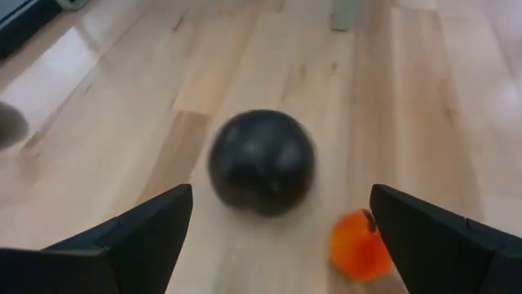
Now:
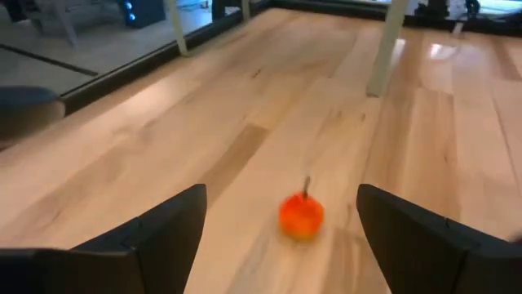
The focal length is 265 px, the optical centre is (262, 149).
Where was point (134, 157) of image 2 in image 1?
[17, 206]
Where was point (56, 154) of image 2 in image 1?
out of view
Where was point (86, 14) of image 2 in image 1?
out of view
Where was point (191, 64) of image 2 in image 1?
[83, 21]
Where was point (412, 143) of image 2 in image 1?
[402, 96]
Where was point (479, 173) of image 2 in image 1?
[489, 126]
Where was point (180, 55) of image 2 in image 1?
[62, 9]
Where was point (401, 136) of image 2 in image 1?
[387, 88]
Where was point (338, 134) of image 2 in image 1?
[306, 101]
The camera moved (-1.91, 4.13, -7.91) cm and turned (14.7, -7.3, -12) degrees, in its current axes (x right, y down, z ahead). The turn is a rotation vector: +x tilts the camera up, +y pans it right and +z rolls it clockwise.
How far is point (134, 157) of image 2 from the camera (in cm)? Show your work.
Same point in image 1: (17, 206)
Lens distortion: small
With the camera's turn undone = (17, 206) rotated by (-14.7, 7.3, 12) degrees = (48, 223)
Shift in x = 48 - 134 = -86 px
Pixels from centre = 48 - 262 = -214 px
Depth = (focal length × move right - pixels from centre × move ahead) / shift = (265 × (-1.91) - (-214) × (-7.91)) / (-86) = (-506.15 - 1692.74) / (-86) = -2198.89 / (-86) = 25.6 cm
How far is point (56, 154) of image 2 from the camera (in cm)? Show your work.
Same point in image 1: out of view, so can't triangulate
Estimated depth ≈ 25.5 cm
